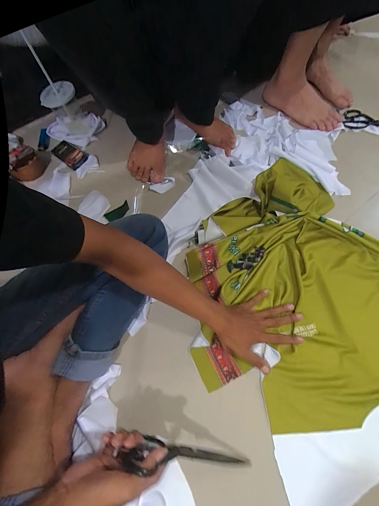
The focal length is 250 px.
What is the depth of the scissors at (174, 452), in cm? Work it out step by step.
Edge pixels: (128, 472), (246, 458)
Physical span parallel to the image plane ≈ 18.3 cm
Apparent span = √((246 − 128)² + (472 − 458)²) = 119 px
Depth = focal length × physical span ÷ apparent span = 250 × 18.3 ÷ 119 = 38.4 cm
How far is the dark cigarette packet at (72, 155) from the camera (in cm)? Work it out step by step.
Edge pixels: (57, 144), (82, 164)
Physical span parallel to the image plane ≈ 8.8 cm
Apparent span = √((82 − 57)² + (164 − 144)²) = 32 px
Depth = focal length × physical span ÷ apparent span = 250 × 8.8 ÷ 32 = 68.8 cm
